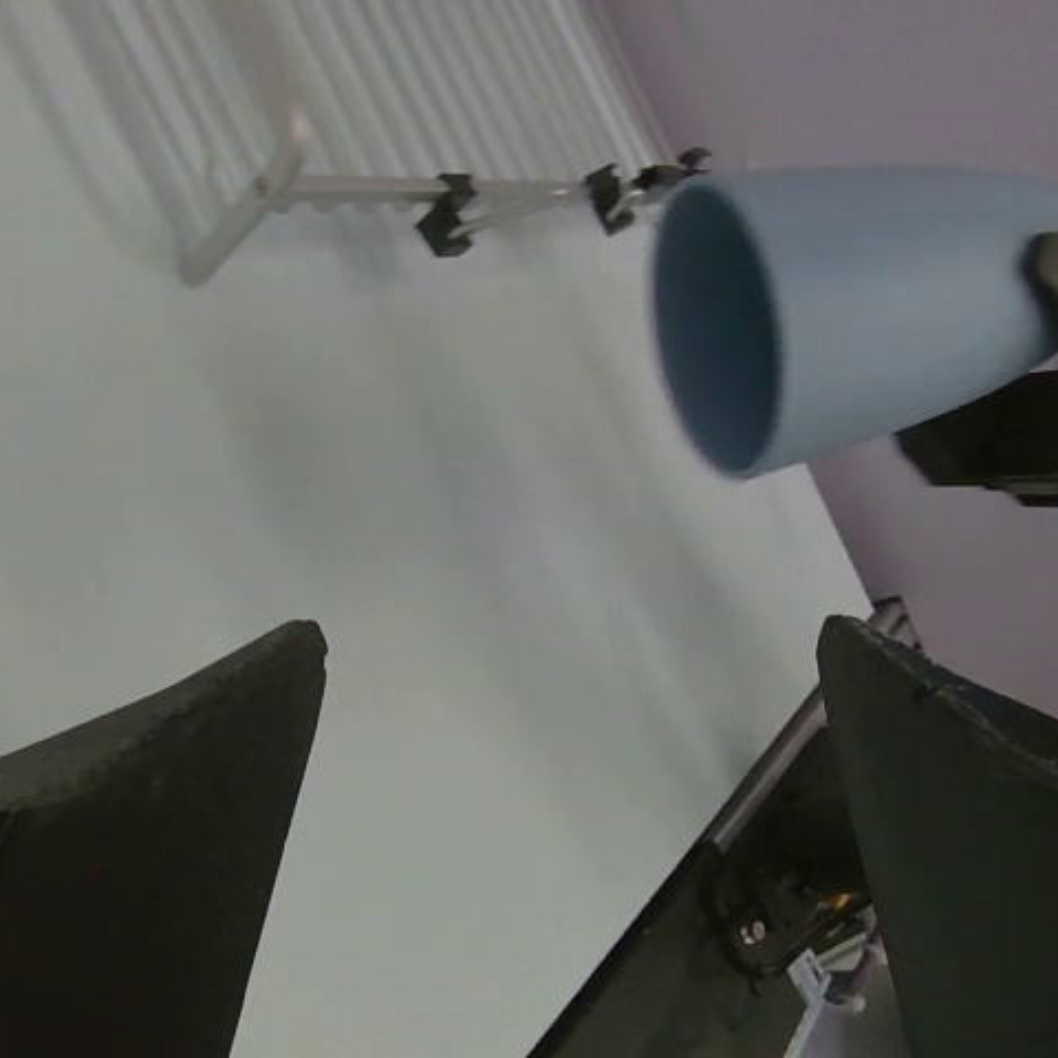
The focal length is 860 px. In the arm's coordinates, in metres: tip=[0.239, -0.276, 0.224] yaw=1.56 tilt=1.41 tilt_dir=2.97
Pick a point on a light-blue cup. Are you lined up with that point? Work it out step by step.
Light-blue cup: pixel (838, 307)
Where the gripper would land, going straight down: (127, 794)
Offset right in the image ~ 0.056 m
Offset up in the image ~ 0.087 m
Image right, in the arm's axes = (cos(yaw), sin(yaw)) = (cos(1.56), sin(1.56)) = (0.011, 1.000)
Image up, in the arm's axes = (-sin(yaw), cos(yaw)) = (-1.000, 0.011)
Move = offset right * image right + offset up * image up = 0.056 * (0.011, 1.000) + 0.087 * (-1.000, 0.011) = (-0.086, 0.057) m
New position = tip + move = (0.239, -0.276) + (-0.086, 0.057) = (0.153, -0.219) m
Distance to move = sqrt((-0.086)**2 + 0.057**2) = 0.103 m
Lined up (within 0.02 m)? 0.103 >= 0.02, so no
